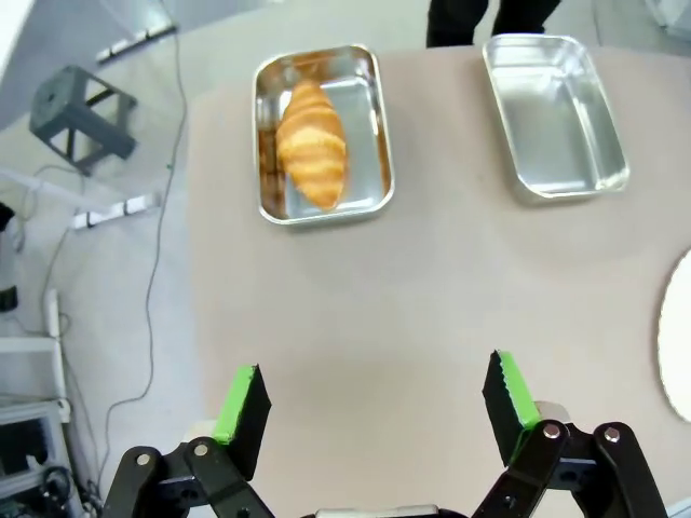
how far away is point (427, 87) from the camera in this shot
Tell me briefly.
Estimated at 0.40 m.
Estimate the distance from the camera to point (346, 295). Tell me briefly.
Point (346, 295) sits about 0.39 m away.
How much further from the camera does point (76, 442) appear to be than point (241, 207)? Tell me briefly.
0.92 m behind.
Distance of point (154, 158) from the lens? Tell me briefly.
1.48 m.
